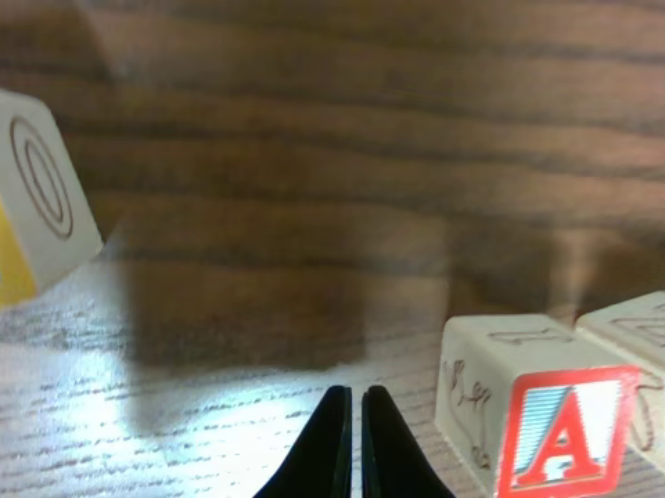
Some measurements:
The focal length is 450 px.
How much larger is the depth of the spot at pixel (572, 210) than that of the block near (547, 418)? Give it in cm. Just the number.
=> 2.6
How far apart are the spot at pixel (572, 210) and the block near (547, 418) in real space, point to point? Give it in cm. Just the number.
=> 5.4
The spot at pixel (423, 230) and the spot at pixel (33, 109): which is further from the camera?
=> spot at pixel (423, 230)
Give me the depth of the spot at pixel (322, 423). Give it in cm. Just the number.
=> 7.4
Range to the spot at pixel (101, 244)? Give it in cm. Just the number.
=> 9.0
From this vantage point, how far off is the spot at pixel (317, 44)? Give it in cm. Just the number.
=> 9.1
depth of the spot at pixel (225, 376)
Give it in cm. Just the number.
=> 10.2
